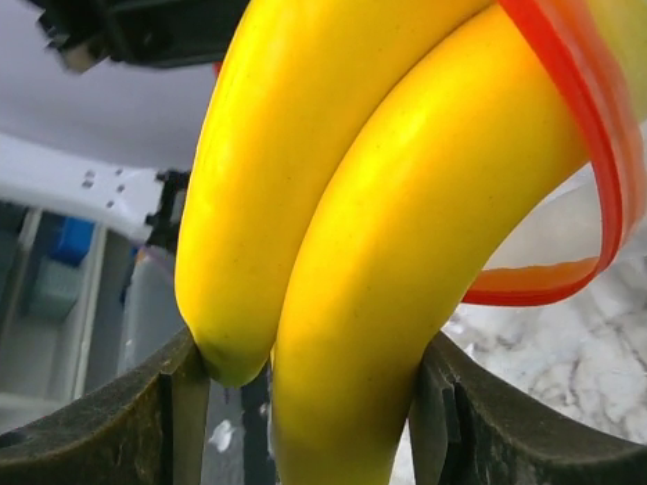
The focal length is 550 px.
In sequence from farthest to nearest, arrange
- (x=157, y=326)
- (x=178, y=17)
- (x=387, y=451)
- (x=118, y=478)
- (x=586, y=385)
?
(x=157, y=326), (x=586, y=385), (x=178, y=17), (x=387, y=451), (x=118, y=478)

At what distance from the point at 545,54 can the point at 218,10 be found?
0.457ft

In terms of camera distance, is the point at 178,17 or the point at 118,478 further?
the point at 178,17

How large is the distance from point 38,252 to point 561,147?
2.560 meters

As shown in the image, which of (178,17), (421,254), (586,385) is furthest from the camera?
(586,385)

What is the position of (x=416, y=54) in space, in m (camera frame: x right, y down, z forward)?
(0.016, -0.032, 0.095)

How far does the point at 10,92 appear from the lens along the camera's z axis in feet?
2.505

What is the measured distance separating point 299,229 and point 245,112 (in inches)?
0.95

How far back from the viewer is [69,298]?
233.2 cm

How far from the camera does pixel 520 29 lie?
8.7 cm

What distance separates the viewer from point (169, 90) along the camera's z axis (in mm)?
797

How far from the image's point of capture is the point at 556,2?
0.084 metres

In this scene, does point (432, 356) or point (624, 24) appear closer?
point (624, 24)

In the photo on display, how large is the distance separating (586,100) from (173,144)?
848 mm

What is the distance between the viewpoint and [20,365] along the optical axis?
87.84 inches

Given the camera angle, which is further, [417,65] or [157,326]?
[157,326]

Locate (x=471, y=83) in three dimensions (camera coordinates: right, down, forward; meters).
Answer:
(0.025, -0.026, 0.090)

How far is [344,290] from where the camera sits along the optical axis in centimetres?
10.3

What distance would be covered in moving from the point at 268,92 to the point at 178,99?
765mm

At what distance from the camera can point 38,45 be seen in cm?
71.6

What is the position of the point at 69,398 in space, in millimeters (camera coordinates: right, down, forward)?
(-955, 588, 2043)

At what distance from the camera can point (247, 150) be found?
0.100 metres

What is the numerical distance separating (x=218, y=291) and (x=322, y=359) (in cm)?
2.5
